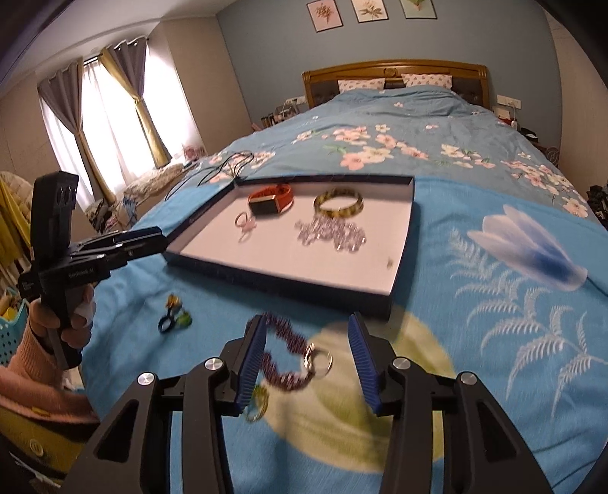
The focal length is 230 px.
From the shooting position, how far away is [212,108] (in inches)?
81.49

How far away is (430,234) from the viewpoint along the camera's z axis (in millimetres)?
214

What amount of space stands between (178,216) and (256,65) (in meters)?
2.723

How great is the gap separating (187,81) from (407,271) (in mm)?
2784

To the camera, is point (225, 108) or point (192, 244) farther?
point (225, 108)

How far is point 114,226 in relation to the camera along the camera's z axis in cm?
153.5

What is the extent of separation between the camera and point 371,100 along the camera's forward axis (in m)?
1.430

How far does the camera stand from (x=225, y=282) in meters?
0.233

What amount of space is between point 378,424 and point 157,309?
0.812ft

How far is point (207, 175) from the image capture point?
904 millimetres

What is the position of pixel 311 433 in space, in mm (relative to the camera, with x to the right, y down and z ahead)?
(4, 102, 113)

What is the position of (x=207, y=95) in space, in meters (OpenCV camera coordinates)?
(-1.099, -1.885, 1.945)

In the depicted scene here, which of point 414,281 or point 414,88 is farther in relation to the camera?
point 414,88

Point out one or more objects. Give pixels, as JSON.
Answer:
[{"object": "yellow ring", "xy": [258, 403]}, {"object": "purple beaded bracelet", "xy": [283, 357]}]

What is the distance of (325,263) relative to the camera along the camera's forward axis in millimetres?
218

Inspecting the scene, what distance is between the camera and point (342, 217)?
0.266 metres

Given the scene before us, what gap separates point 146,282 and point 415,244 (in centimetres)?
34.1

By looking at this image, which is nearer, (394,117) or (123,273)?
(123,273)
